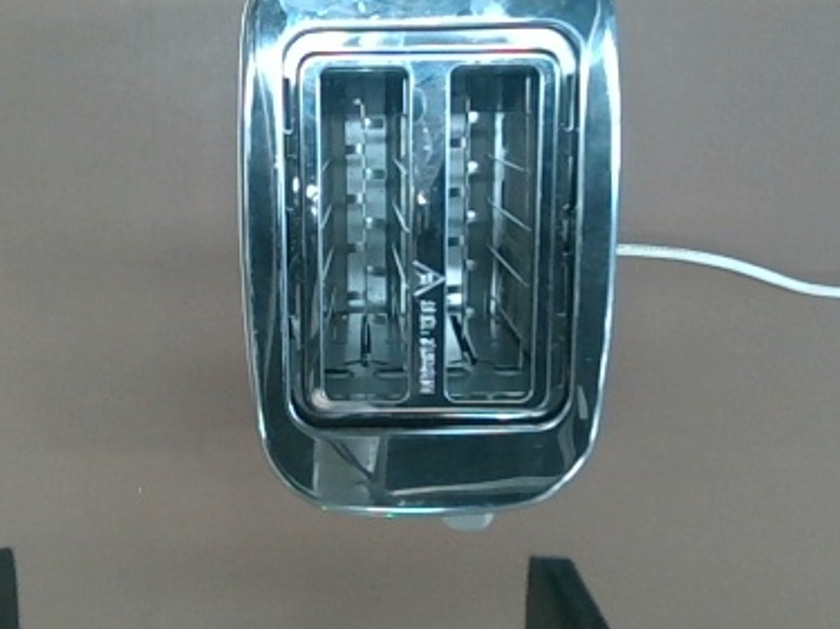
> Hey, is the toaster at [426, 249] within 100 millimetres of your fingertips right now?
no
